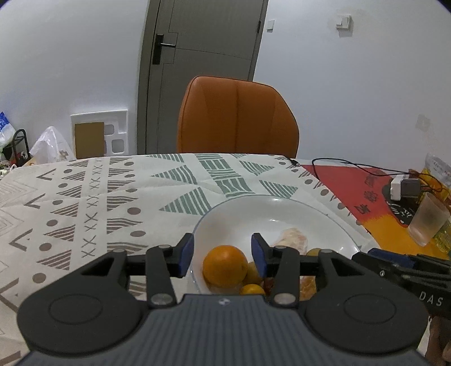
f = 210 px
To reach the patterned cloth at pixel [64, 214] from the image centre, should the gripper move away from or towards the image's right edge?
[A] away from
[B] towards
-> A
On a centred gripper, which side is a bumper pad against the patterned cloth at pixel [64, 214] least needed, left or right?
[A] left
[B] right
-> B
